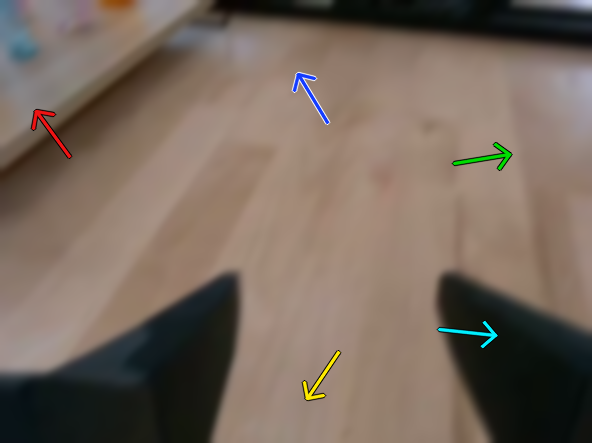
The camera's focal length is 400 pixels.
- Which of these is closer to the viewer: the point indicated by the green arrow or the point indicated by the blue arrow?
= point indicated by the green arrow
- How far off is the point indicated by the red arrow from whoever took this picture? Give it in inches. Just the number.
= 11.1
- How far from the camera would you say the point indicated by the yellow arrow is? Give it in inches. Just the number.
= 7.2
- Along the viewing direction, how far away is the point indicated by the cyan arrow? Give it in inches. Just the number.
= 3.1
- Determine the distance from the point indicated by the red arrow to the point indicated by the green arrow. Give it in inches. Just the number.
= 13.9
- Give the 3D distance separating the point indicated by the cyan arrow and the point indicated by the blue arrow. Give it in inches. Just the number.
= 15.0
